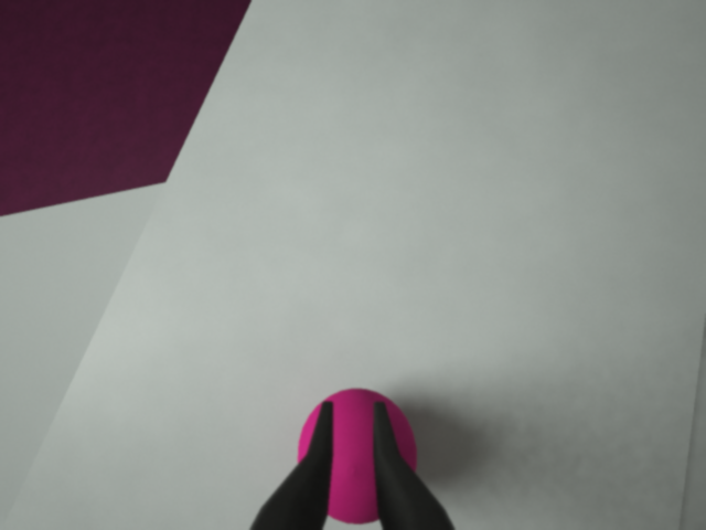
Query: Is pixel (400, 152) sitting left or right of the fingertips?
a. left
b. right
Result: b
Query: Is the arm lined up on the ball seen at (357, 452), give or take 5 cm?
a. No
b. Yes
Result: b
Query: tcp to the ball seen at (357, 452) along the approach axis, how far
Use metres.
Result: 0.015 m.
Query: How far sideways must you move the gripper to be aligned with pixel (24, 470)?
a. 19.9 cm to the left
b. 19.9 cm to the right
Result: a
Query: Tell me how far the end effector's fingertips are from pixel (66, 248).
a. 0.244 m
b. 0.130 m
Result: a
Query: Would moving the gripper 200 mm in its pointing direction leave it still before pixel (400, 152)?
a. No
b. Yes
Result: a
